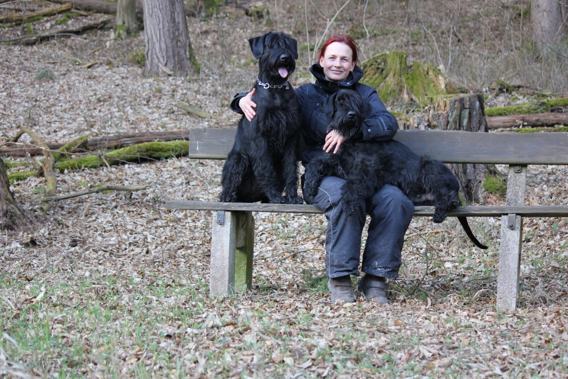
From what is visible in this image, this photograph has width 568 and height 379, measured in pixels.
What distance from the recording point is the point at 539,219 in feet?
35.4

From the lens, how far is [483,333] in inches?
237

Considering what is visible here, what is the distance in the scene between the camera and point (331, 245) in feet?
23.7

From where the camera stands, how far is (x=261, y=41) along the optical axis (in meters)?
7.52

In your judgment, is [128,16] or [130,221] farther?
[128,16]

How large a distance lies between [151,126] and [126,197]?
4.19 meters

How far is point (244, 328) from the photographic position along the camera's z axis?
625 centimetres

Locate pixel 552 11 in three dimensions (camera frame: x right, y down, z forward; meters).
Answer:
(5.62, -3.73, 22.53)

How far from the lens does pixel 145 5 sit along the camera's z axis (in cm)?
2169

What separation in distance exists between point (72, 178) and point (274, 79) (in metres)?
6.63

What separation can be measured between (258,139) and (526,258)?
10.2 feet

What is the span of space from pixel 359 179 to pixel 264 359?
2.16 meters

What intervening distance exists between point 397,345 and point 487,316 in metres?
1.31

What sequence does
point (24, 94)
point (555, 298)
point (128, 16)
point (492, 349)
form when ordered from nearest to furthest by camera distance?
point (492, 349) → point (555, 298) → point (24, 94) → point (128, 16)

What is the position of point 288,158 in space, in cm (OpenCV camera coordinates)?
(3, -23, 789)

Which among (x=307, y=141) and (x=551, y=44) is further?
(x=551, y=44)

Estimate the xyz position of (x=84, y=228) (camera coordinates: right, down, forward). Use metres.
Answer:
(-2.11, 0.42, 11.37)

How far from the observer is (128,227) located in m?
11.6

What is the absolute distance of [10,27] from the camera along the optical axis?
91.7 feet

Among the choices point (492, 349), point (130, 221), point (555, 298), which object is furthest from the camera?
point (130, 221)

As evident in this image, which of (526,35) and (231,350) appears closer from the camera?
(231,350)

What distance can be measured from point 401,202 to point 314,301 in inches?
38.0

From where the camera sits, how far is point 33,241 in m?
10.5
